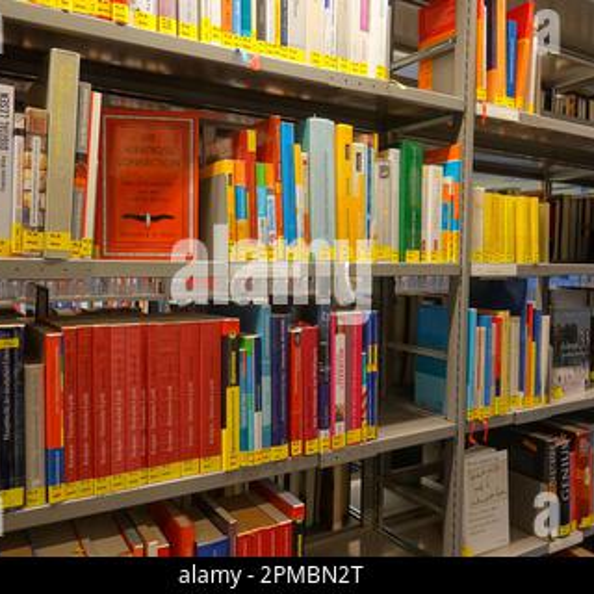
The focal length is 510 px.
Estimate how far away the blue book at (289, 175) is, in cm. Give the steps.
Edge pixels: (286, 121), (289, 244)
True size ≈ 27.8 cm
Size in the image = √((289 − 286)² + (244 − 121)²) = 123 px
Depth = focal length × true size / size in the image = 510 × 27.8 / 123 = 115.3 cm
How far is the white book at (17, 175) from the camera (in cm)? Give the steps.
Edge pixels: (19, 112), (16, 255)
True size ≈ 25.6 cm
Size in the image = √((19 − 16)² + (255 − 112)²) = 143 px
Depth = focal length × true size / size in the image = 510 × 25.6 / 143 = 91.3 cm
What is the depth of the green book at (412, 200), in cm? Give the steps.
Edge pixels: (412, 141), (410, 261)
True size ≈ 31.6 cm
Size in the image = √((412 − 410)² + (261 − 141)²) = 120 px
Depth = focal length × true size / size in the image = 510 × 31.6 / 120 = 134.3 cm
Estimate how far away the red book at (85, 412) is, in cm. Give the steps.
Edge pixels: (85, 326), (85, 479)
True size ≈ 29.3 cm
Size in the image = 479 − 326 = 153 px
Depth = focal length × true size / size in the image = 510 × 29.3 / 153 = 97.7 cm
